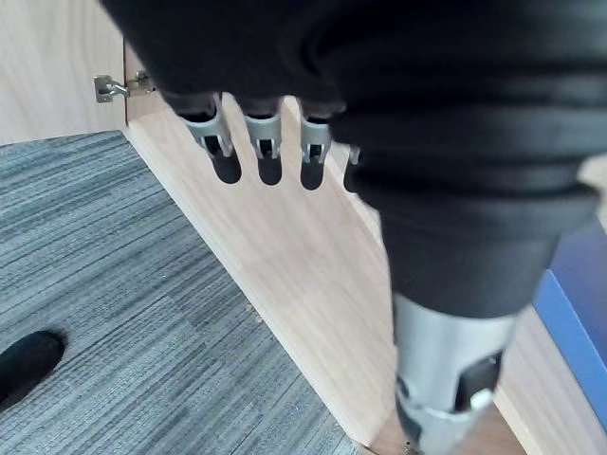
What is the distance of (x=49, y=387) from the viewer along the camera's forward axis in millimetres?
438

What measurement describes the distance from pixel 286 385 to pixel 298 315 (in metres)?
0.160

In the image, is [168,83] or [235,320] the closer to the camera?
[168,83]

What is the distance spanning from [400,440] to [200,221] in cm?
59.5

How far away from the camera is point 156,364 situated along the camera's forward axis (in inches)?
20.26

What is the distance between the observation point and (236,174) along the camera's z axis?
0.182m

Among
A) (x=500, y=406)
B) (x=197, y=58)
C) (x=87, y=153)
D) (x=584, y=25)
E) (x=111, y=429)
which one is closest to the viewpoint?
(x=584, y=25)

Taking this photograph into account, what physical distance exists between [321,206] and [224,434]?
50.8 centimetres

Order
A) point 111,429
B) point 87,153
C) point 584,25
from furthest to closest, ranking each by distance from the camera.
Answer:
point 87,153
point 111,429
point 584,25

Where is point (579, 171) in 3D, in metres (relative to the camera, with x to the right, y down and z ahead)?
(0.043, -0.010, 0.045)

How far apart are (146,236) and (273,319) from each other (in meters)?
0.298

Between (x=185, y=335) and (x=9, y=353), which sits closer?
(x=9, y=353)

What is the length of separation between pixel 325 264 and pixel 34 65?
1.820 ft

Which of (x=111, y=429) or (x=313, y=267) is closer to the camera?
(x=111, y=429)

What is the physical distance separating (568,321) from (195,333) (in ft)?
1.875

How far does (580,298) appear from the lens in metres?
0.316

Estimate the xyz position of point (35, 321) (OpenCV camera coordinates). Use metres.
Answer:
(-0.433, 0.139, 0.449)

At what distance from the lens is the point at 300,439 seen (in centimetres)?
60.8

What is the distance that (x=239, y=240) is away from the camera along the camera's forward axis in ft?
1.905

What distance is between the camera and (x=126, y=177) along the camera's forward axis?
0.563 metres

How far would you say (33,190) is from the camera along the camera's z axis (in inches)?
19.13

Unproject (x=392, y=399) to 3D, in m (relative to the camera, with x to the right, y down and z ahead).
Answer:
(0.188, 0.383, 0.661)

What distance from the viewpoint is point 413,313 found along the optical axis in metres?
0.061
